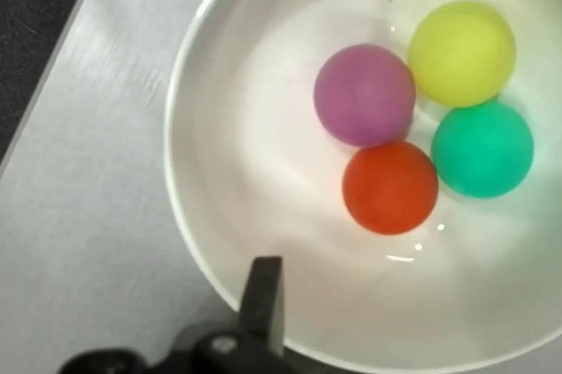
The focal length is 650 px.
If the robot picked up the pink ball at (365,95), it would carry it to the green ball at (483,149) by moving it to the right in the frame.
The pink ball at (365,95) reaches the red ball at (389,188) after moving, by the camera's directions, 11mm to the right, 37mm down and 21mm forward.
The position of the yellow ball at (462,53), relative to the red ball at (389,188) in the camera's left/right, up/down and forward/back directions, is 23mm to the right, 49mm up and 40mm back.
Vertical direction in the photo, the green ball at (483,149) to the yellow ball at (462,53): up.
